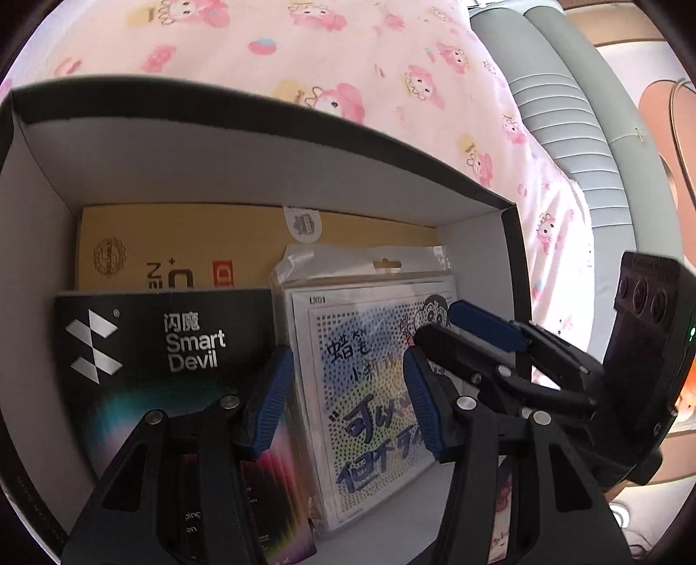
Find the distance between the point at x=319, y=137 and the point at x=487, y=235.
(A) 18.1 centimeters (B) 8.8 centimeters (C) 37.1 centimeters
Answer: A
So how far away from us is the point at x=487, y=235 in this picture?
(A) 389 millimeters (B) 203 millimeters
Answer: B
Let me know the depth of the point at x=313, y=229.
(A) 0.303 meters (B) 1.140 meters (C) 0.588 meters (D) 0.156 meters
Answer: D
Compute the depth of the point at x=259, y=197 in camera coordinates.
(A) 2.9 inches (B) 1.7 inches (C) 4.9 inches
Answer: C
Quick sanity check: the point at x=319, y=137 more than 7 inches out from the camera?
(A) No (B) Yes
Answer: A
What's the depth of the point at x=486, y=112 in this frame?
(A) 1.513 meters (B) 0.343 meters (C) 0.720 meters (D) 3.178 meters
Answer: B
